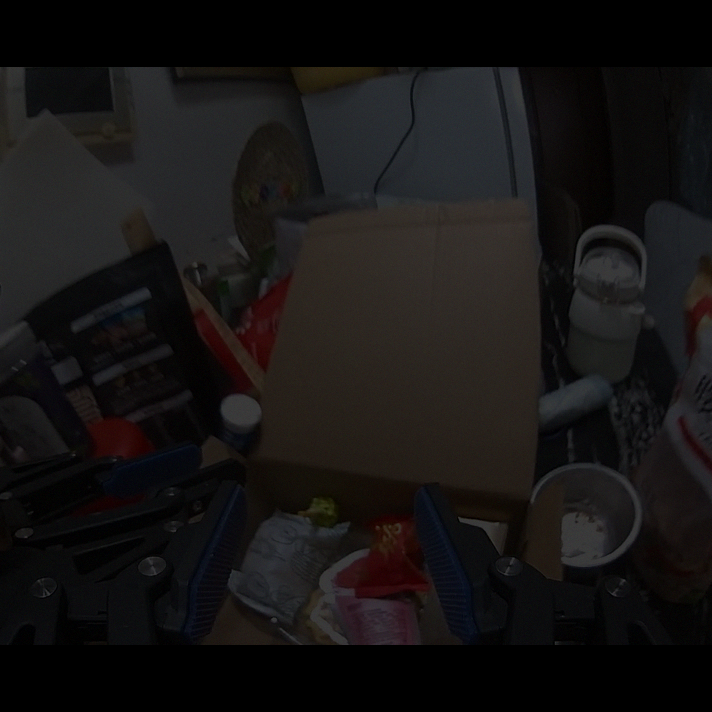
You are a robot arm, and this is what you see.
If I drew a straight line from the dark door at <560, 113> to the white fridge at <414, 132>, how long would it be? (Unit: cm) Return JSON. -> {"result_cm": 298.1}
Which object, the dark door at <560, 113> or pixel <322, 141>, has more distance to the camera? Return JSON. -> {"result": "dark door at <560, 113>"}
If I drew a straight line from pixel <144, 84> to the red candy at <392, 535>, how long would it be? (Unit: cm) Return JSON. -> {"result_cm": 73.1}
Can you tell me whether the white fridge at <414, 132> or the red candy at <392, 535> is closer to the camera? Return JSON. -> {"result": "red candy"}
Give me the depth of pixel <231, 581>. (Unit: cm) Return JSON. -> {"result_cm": 28.1}
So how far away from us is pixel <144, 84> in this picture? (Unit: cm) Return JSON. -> {"result_cm": 46.4}
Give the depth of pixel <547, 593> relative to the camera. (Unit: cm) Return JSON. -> {"result_cm": 6.4}
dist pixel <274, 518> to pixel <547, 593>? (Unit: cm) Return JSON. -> {"result_cm": 29.1}
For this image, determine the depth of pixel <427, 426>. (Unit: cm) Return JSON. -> {"result_cm": 27.6}
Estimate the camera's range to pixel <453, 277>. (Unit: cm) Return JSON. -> {"result_cm": 31.1}
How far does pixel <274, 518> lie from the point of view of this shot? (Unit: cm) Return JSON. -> {"result_cm": 31.6}
